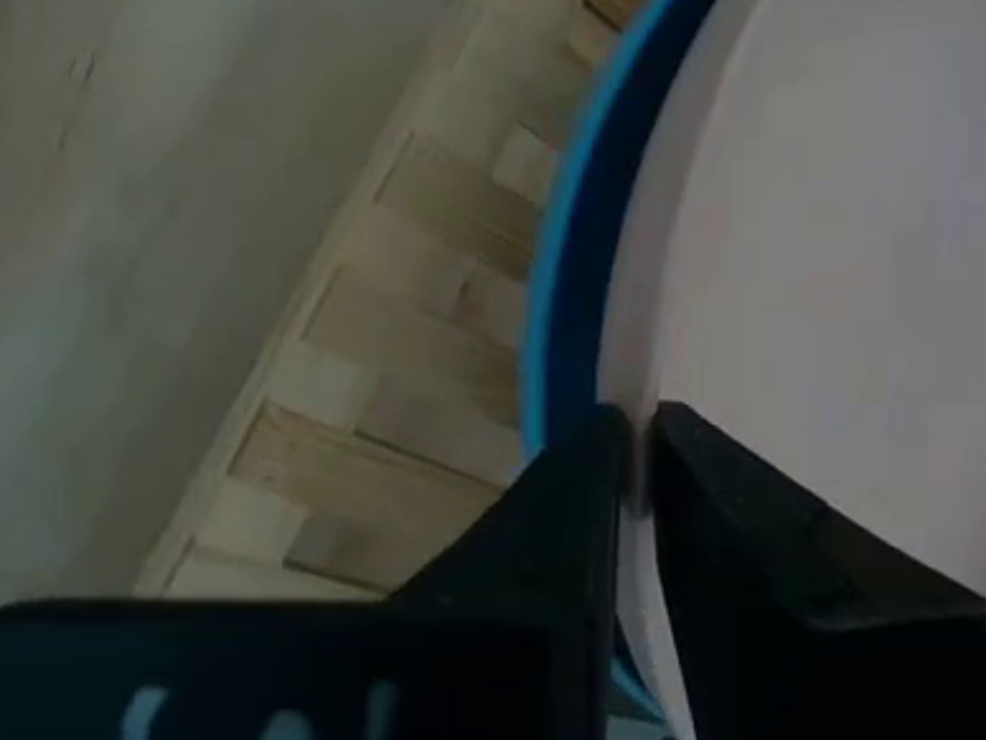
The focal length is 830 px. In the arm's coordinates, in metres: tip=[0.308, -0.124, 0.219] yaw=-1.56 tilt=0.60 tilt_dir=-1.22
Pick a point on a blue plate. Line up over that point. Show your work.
Blue plate: at (575, 293)
Where the gripper would land: (451, 357)
Gap right in the picture ≈ 0.006 m
Gap up in the picture ≈ 0.016 m
Picture right, in the arm's axes = (cos(yaw), sin(yaw)) = (cos(-1.56), sin(-1.56)) = (0.011, -1.000)
Picture up, in the arm's axes = (-sin(yaw), cos(yaw)) = (1.000, 0.011)
Move = gap right × picture right + gap up × picture up = 0.006 × (0.011, -1.000) + 0.016 × (1.000, 0.011) = (0.016, -0.006) m
New position = tip + move = (0.308, -0.124) + (0.016, -0.006) = (0.324, -0.130) m
Length of the move = √(0.016² + (-0.006)²) = 0.017 m
Already lined up (within 0.02 m)? 0.017 < 0.02, so yes
